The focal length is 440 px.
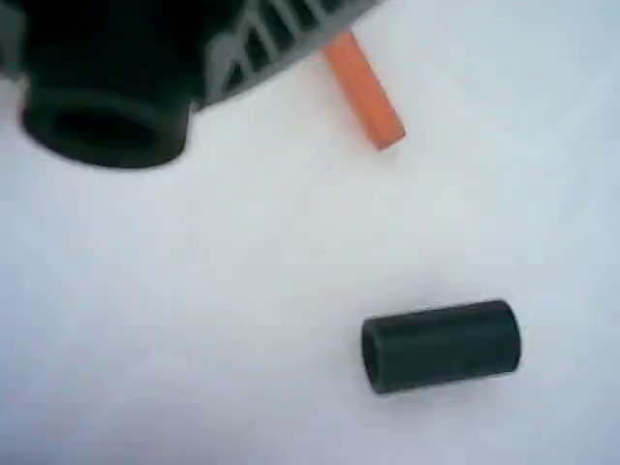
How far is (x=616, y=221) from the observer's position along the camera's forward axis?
0.244m

